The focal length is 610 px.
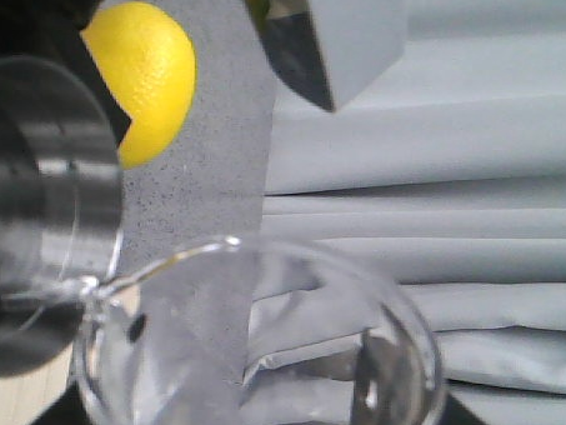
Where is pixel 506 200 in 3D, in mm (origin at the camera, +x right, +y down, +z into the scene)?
(225, -12, 630)

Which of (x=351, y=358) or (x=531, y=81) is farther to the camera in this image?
(x=531, y=81)

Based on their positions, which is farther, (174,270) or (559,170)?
(559,170)

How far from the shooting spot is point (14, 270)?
101mm

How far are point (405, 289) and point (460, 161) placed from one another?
0.143m

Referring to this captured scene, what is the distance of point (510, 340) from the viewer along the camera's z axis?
548 mm

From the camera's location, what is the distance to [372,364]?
0.106 metres

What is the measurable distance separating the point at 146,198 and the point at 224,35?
0.688 ft

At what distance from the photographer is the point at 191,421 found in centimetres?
11.9

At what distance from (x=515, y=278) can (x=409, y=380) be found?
526mm

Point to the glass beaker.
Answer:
[265, 394]

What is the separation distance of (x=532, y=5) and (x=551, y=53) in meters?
0.057

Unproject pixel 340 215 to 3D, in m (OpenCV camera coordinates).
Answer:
(0.060, 0.003, 0.644)

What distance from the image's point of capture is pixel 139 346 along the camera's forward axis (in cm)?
10.6

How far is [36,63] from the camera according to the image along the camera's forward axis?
0.291ft

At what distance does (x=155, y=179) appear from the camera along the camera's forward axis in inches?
17.46

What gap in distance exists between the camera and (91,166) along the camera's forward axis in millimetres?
107

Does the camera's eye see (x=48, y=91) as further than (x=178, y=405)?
No
